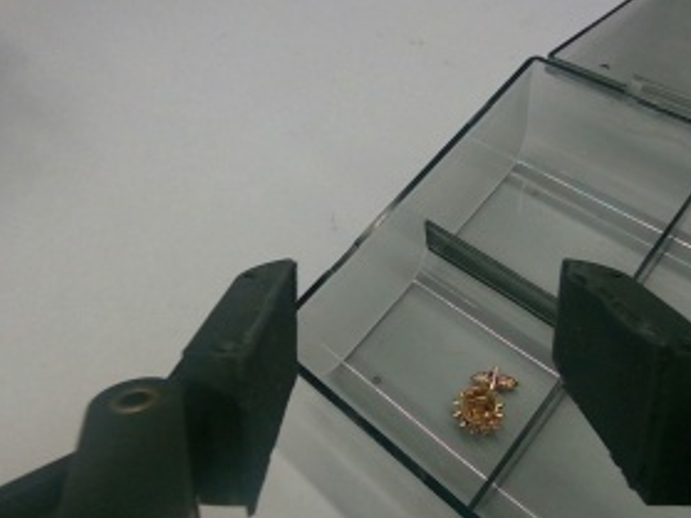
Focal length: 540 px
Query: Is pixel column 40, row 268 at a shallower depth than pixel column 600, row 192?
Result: nope
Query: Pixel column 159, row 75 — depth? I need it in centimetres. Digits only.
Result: 27.6
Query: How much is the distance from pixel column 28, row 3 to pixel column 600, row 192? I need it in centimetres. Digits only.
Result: 35.0
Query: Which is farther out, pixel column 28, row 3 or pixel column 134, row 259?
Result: pixel column 28, row 3
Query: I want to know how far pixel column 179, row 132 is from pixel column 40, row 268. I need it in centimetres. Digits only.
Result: 8.2
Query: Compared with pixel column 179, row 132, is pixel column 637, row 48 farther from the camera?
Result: nope
